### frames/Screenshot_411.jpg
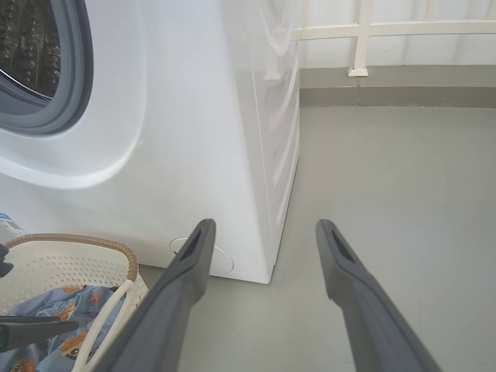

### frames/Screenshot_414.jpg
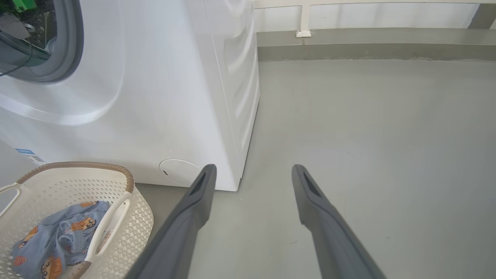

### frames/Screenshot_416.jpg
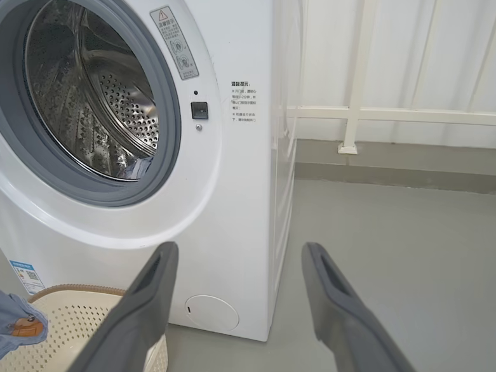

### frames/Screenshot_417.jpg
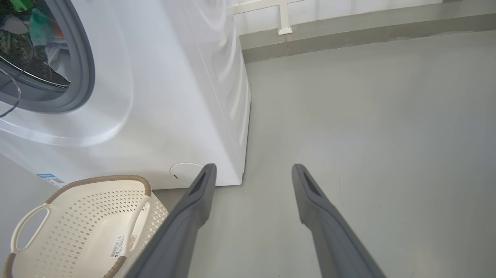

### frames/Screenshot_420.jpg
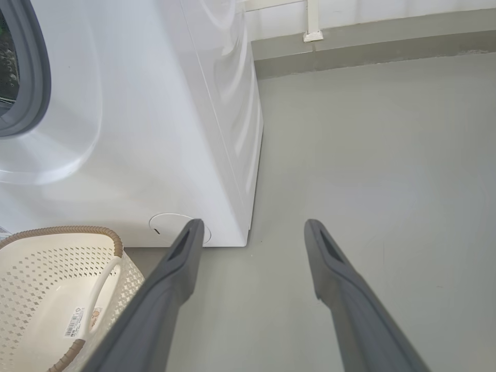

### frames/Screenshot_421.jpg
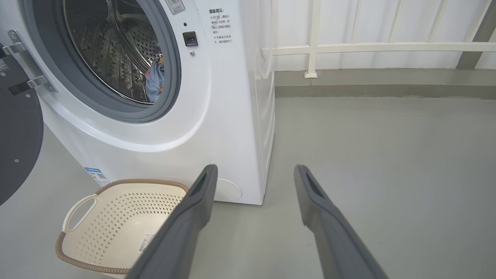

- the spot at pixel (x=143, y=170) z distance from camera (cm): 52
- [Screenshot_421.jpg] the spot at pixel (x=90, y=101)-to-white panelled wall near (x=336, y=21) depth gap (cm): 46
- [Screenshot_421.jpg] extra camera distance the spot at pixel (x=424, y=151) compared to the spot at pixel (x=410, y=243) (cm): 20
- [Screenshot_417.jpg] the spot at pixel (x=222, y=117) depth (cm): 35
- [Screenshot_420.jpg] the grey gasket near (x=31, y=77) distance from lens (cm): 25
